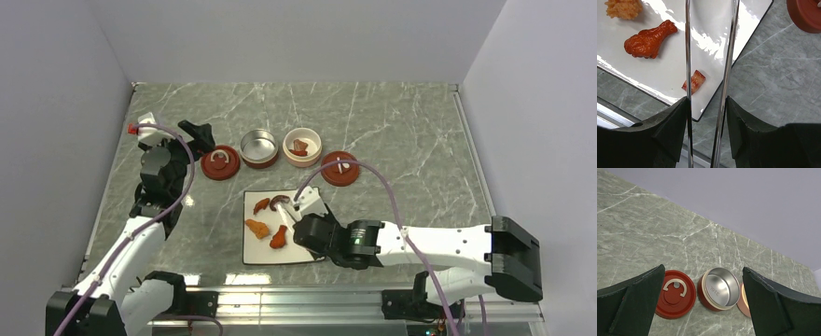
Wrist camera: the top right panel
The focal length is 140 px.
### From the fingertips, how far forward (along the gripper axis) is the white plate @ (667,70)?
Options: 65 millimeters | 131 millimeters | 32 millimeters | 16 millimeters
65 millimeters

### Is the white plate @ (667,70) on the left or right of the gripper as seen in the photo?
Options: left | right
left

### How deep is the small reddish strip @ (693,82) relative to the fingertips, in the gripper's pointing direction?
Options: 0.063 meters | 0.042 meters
0.042 meters

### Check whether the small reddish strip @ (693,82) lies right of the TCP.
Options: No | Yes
No

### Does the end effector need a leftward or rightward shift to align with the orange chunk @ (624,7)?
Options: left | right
left

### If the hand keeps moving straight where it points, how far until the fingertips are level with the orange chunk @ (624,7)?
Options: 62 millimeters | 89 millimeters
89 millimeters

